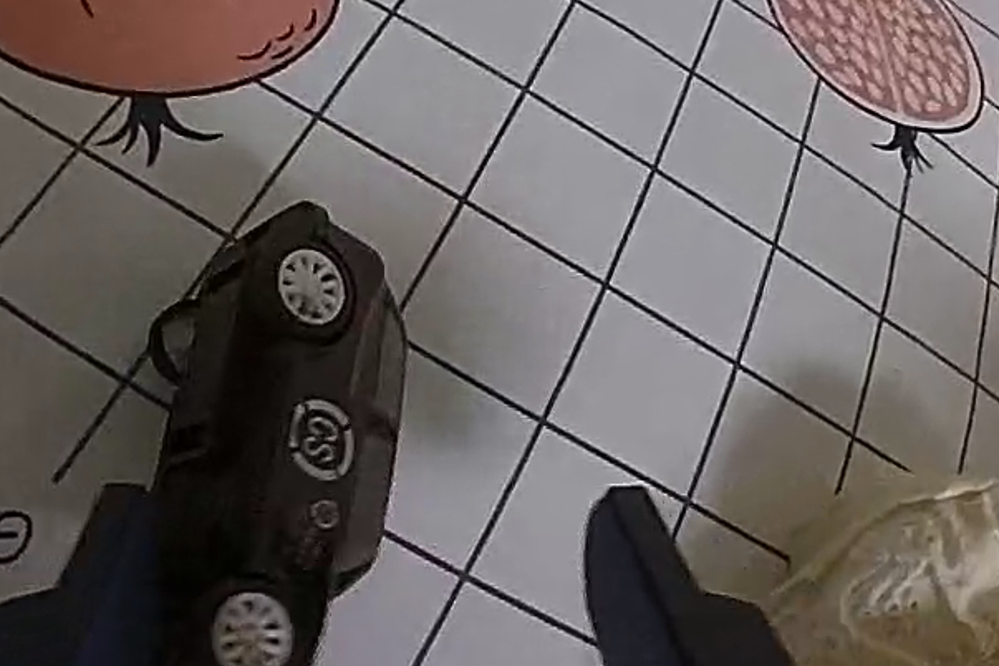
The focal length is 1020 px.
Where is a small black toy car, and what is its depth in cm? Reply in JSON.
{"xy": [284, 350], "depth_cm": 12.3}
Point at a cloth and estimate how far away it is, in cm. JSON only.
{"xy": [965, 603], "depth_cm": 12.6}
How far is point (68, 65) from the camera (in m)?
0.169
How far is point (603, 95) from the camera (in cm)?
19.6
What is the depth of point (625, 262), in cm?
18.0
